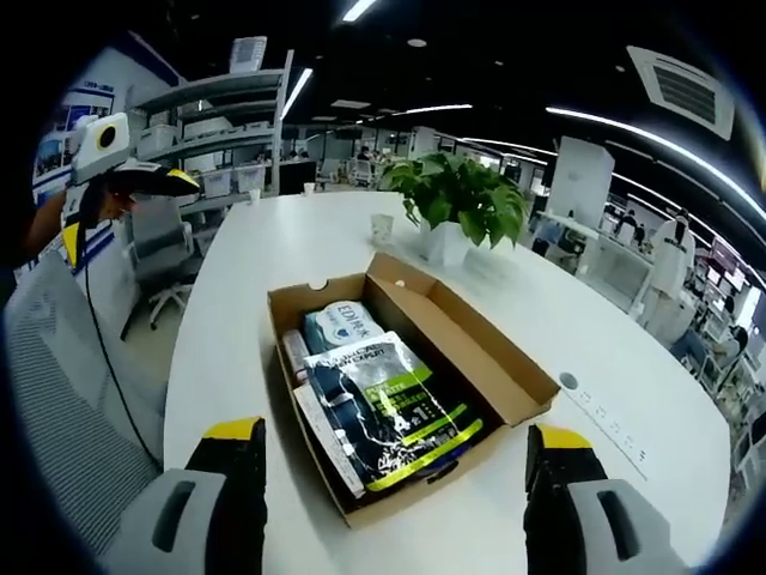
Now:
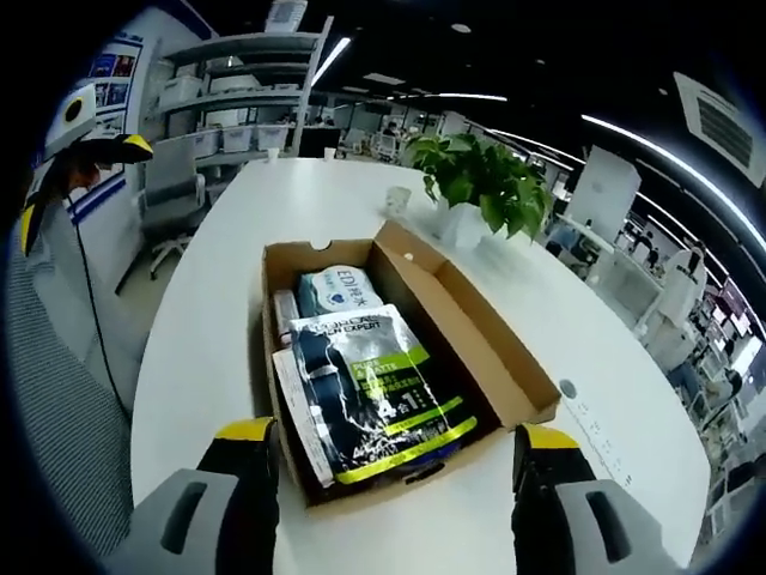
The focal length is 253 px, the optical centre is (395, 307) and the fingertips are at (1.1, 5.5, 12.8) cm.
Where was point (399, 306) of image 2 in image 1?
[398, 331]
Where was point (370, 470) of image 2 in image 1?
[395, 477]
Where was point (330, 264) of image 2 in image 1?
[330, 301]
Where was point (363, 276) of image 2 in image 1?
[361, 308]
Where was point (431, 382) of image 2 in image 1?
[437, 395]
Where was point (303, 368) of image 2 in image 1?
[323, 399]
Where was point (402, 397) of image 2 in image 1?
[413, 411]
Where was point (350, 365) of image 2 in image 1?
[364, 390]
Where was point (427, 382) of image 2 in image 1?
[434, 395]
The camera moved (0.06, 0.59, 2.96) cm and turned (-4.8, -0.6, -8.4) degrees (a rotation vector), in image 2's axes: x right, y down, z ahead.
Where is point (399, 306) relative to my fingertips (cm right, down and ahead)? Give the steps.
In image 1: (398, 331)
Lens distortion: small
Without the rotation = (398, 331) rotated by (4.8, 0.6, 8.4) degrees = (399, 310)
Shift in y = 310 - 306 = 4 px, too small to triangulate
Depth by eye ≈ 29.4 cm
Right of the camera = (x - centre x) * depth / focal length = (399 - 395) * 29.4 / 253 = 0.5 cm
Down from the camera = (y - centre y) * depth / focal length = (306 - 307) * 29.4 / 253 = -0.1 cm
From the fingertips = (right, down, depth) - fingertips = (0.5, -0.1, 29.4) - (1.1, 5.5, 12.8) = (-0.6, -5.6, 16.6) cm
Between the fingers? no
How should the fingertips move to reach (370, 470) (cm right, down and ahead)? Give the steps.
In image 1: (395, 477)
Lens distortion: too large to triangulate
Depth by eye ≈ 14.3 cm
Right of the camera ≈ -1.6 cm
Down from the camera ≈ 10.8 cm
From the fingertips = (right, down, depth) - fingertips = (-1.6, 10.8, 14.3) - (1.1, 5.5, 12.8) = (-2.7, 5.3, 1.5) cm
Between the fingers? no
